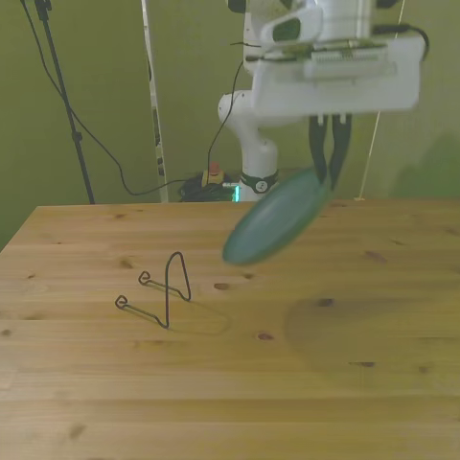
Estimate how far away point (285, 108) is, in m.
0.460
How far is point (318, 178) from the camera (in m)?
0.494
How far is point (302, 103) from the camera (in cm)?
45.5
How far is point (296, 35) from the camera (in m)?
0.415
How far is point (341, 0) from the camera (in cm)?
39.0
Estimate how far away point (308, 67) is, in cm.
44.3
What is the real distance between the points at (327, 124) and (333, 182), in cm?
7.6
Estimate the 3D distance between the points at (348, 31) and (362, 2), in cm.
3.0
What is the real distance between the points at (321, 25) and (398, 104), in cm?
13.2
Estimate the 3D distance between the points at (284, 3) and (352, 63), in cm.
13.9
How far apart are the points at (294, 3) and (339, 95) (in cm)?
14.2
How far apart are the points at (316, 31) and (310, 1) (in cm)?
3.2
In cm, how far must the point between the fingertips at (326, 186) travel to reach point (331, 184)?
1.3
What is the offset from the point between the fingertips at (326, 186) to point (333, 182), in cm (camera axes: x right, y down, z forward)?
0.6, -0.3, -1.4
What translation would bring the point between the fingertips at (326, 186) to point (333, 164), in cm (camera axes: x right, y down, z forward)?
0.1, -2.6, -2.2
